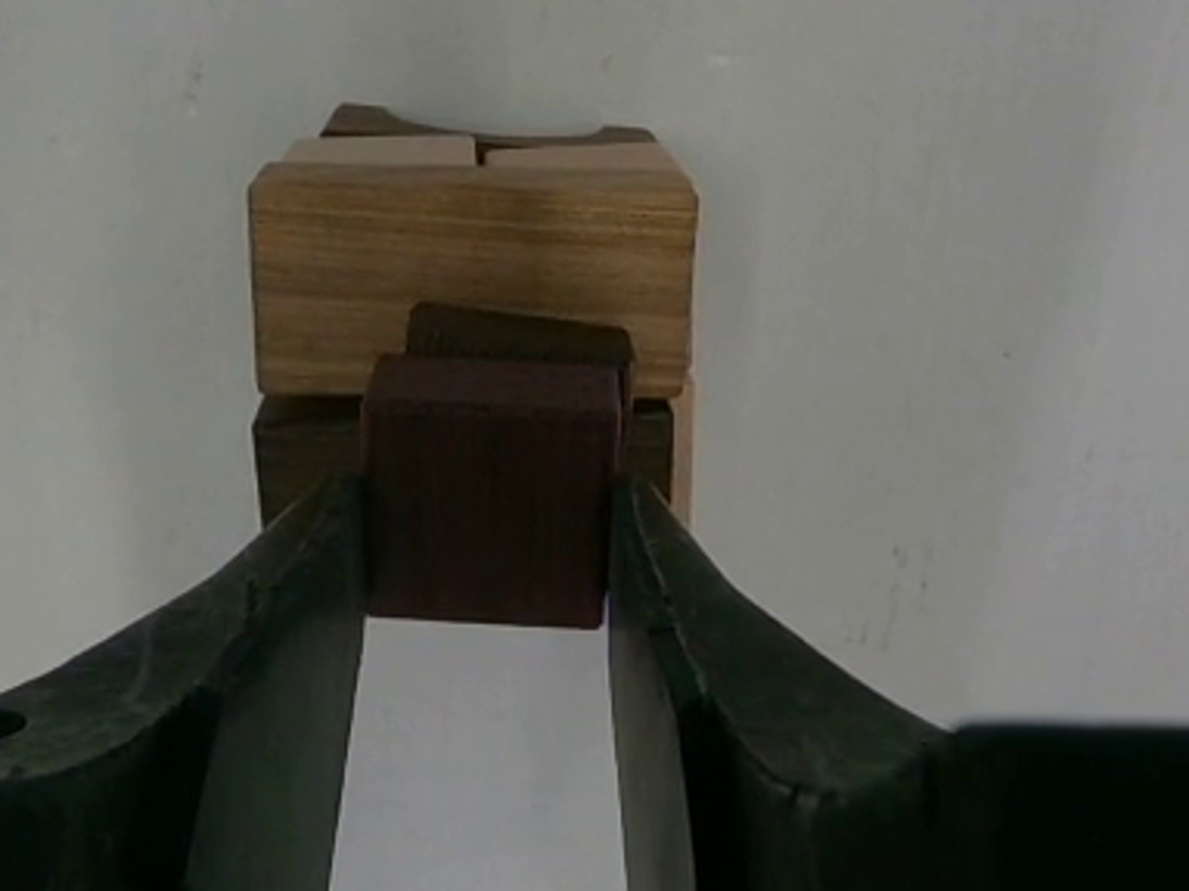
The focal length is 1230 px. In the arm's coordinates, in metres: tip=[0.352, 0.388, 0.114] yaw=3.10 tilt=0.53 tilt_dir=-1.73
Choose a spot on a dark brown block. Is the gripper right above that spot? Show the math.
Dark brown block: at (492, 488)
Spot straight below the gripper: (486, 493)
Error right in the picture ~ 0.001 m
Error up in the picture ~ 0.000 m
Picture right, in the arm's axes = (cos(yaw), sin(yaw)) = (cos(3.10), sin(3.10)) = (-0.999, 0.042)
Picture up, in the arm's axes = (-sin(yaw), cos(yaw)) = (-0.042, -0.999)
Move = error right * picture right + error up * picture up = 0.001 * (-0.999, 0.042) + 0.000 * (-0.042, -0.999) = (-0.001, 0.000) m
Target = tip + move = (0.352, 0.388) + (-0.001, 0.000) = (0.351, 0.388) m
Distance to move = sqrt((-0.001)**2 + 0.000**2) = 0.001 m
Lined up (within 0.02 m)? 0.001 < 0.02, so yes
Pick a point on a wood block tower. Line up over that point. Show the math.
Wood block tower: at (476, 249)
Spot straight below the gripper: (486, 493)
Error right in the picture ~ 0.000 m
Error up in the picture ~ 0.025 m
Picture right, in the arm's axes = (cos(yaw), sin(yaw)) = (cos(3.10), sin(3.10)) = (-0.999, 0.042)
Picture up, in the arm's axes = (-sin(yaw), cos(yaw)) = (-0.042, -0.999)
Move = error right * picture right + error up * picture up = 0.000 * (-0.999, 0.042) + 0.025 * (-0.042, -0.999) = (-0.001, -0.025) m
Target = tip + move = (0.352, 0.388) + (-0.001, -0.025) = (0.351, 0.363) m
Distance to move = sqrt((-0.001)**2 + (-0.025)**2) = 0.025 m
Lined up already (within 0.02 m)? 0.025 >= 0.02, so no
